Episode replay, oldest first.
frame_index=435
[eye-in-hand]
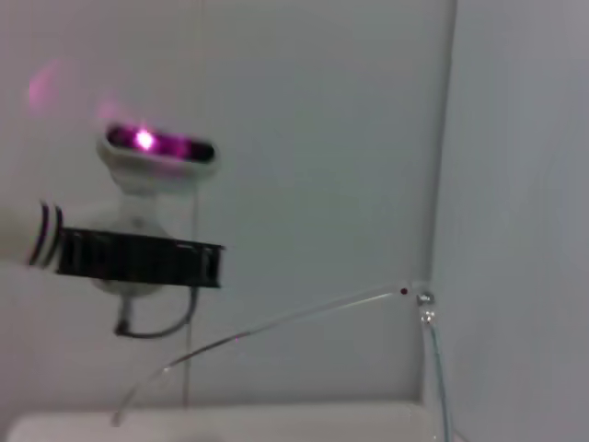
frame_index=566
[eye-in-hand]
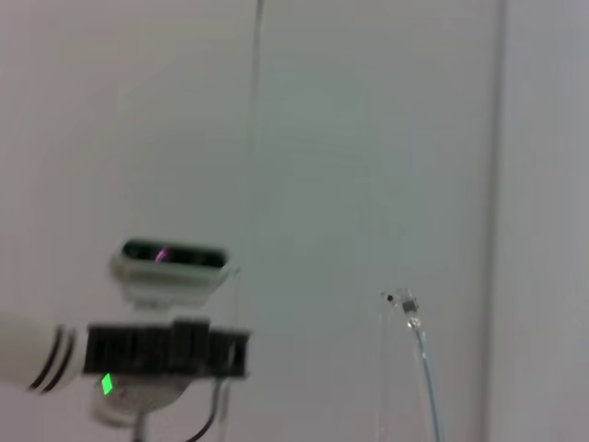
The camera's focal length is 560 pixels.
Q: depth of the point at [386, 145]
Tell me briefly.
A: About 32.3 inches from the camera.
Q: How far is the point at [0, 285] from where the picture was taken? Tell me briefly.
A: About 27.2 inches from the camera.
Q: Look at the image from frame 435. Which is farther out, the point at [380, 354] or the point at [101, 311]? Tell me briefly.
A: The point at [380, 354] sits farther back.
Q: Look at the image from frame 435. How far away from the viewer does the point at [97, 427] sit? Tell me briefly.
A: 29.3 inches.
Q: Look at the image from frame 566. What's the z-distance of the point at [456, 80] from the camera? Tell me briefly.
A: Approximately 33.2 inches.
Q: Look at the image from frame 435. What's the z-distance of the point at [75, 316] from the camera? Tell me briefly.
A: Around 30.4 inches.
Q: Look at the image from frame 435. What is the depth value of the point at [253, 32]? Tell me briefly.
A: I'd say 30.6 inches.
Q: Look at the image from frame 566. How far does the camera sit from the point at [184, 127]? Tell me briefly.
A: I'd estimate 29.5 inches.
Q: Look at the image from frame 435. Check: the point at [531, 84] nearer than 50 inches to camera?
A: yes
